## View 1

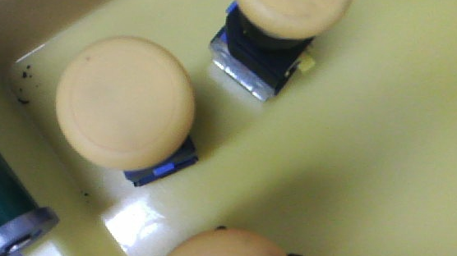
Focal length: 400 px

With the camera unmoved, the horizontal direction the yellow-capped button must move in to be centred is right.
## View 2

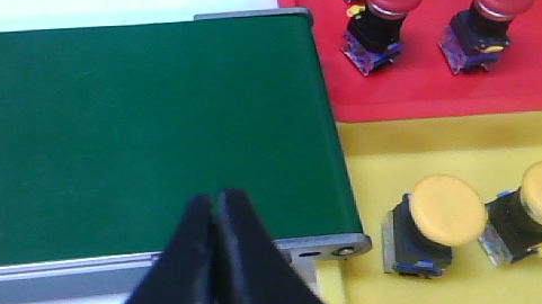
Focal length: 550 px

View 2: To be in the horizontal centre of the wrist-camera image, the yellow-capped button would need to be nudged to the left.
